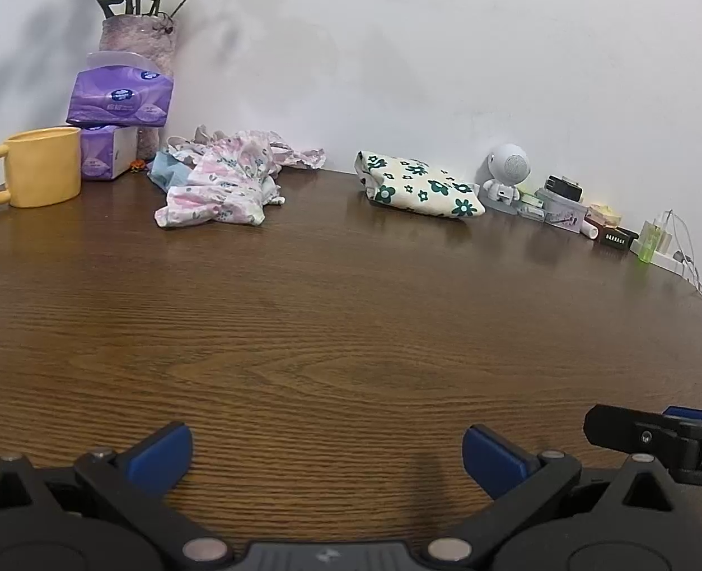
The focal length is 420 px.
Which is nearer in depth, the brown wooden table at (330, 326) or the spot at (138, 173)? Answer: the brown wooden table at (330, 326)
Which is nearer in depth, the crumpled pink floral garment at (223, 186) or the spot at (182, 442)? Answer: the spot at (182, 442)
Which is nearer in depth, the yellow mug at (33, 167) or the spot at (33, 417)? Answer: the spot at (33, 417)
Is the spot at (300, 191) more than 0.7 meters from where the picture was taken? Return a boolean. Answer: False
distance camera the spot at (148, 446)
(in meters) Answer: About 0.102 meters from the camera.
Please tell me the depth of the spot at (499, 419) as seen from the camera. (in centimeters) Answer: The spot at (499, 419) sits about 20.0 centimeters away.
